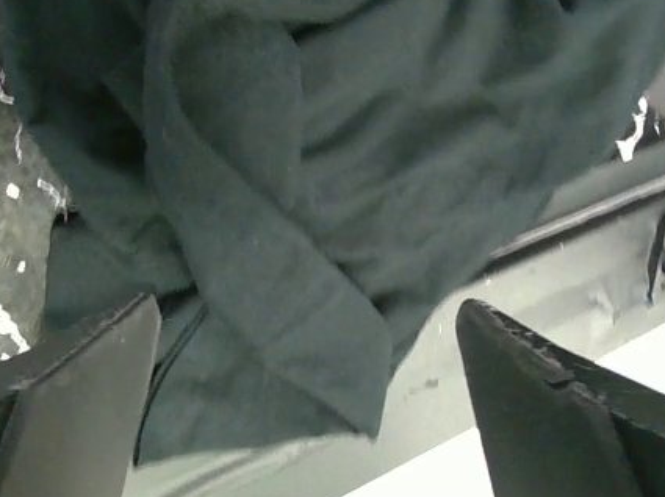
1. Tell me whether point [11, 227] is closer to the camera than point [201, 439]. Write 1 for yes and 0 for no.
1
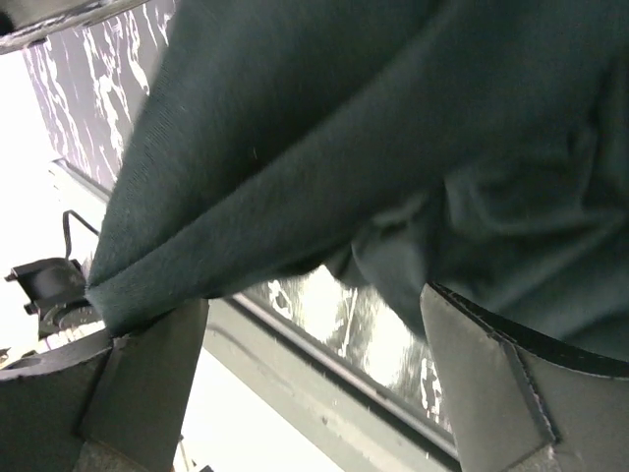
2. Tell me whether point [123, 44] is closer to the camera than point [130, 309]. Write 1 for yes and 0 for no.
0
